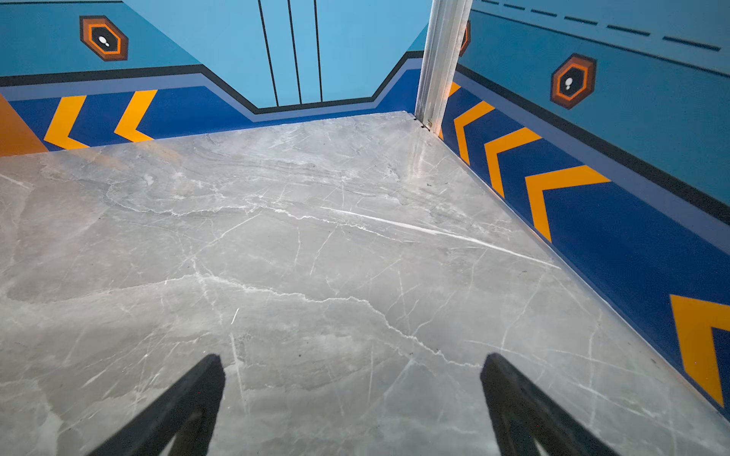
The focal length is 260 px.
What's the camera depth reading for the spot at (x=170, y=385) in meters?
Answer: Approximately 0.161 m.
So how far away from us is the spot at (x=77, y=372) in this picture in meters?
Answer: Approximately 0.165 m.
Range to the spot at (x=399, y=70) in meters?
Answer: Approximately 0.437 m.
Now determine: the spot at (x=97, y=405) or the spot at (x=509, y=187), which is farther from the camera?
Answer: The spot at (x=509, y=187).
